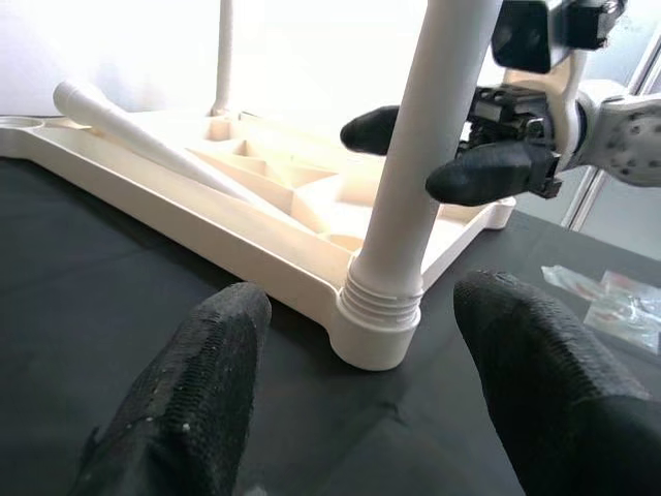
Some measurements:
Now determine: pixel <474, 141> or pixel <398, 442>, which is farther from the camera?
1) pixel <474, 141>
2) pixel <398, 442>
1)
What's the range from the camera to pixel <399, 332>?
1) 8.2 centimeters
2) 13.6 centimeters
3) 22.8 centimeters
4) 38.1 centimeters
3)
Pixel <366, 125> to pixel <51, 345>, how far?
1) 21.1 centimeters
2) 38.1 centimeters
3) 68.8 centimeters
1)
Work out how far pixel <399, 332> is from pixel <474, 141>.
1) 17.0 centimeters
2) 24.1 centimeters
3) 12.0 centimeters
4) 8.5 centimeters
3)
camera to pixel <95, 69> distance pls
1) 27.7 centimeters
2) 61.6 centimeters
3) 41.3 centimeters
2)
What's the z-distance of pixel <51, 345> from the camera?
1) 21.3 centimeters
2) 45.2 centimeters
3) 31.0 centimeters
1)
